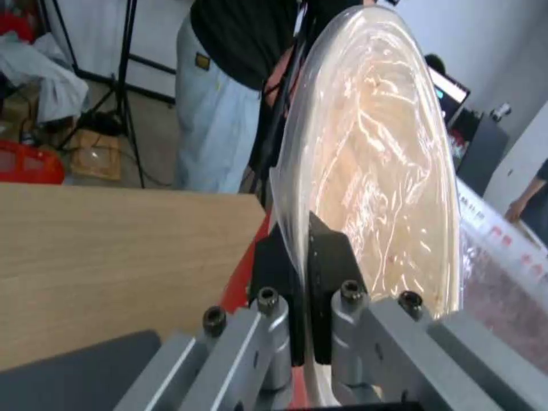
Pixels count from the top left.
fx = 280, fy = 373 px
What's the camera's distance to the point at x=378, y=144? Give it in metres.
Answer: 0.191 m
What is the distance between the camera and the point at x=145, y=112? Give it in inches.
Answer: 99.2 in
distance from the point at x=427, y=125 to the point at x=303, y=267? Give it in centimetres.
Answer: 13.5 cm
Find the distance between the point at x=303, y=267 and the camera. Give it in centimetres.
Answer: 11.8 cm
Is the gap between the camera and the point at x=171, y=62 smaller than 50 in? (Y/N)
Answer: N
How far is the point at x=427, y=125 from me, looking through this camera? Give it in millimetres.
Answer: 192 mm
